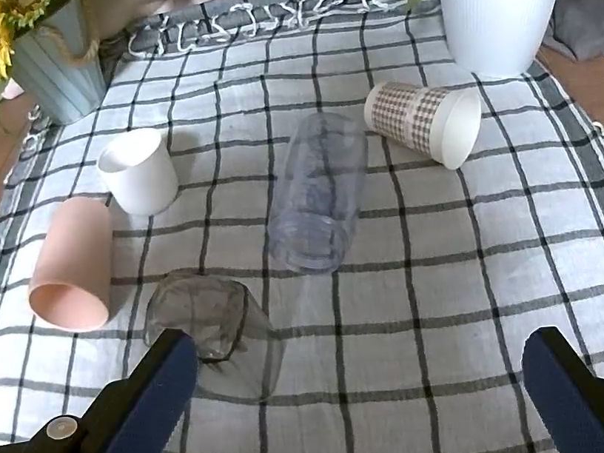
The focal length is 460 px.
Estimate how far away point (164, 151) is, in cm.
39.6
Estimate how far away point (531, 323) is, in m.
0.321
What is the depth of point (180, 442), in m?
0.284
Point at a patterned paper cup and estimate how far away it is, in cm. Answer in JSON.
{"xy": [436, 122], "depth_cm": 38.1}
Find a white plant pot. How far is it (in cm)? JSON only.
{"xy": [498, 5], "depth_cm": 42.1}
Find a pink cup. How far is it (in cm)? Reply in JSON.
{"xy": [70, 279], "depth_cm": 30.2}
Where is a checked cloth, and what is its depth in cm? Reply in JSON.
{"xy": [399, 419], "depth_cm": 28.8}
